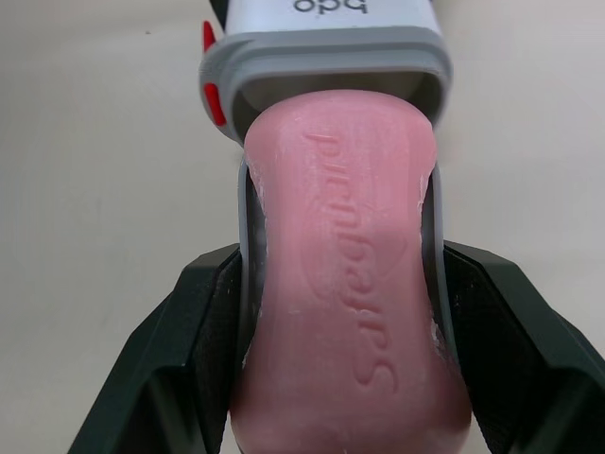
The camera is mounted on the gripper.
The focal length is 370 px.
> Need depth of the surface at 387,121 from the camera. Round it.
The surface at 387,121 is at a depth of 3 inches.
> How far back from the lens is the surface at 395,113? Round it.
The camera's distance to the surface at 395,113 comes out to 3 inches.
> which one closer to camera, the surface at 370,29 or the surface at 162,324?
From the camera's viewpoint, the closer of the surface at 370,29 and the surface at 162,324 is the surface at 162,324.
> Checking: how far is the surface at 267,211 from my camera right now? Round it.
Judging by eye, the surface at 267,211 is 3 inches from the camera.
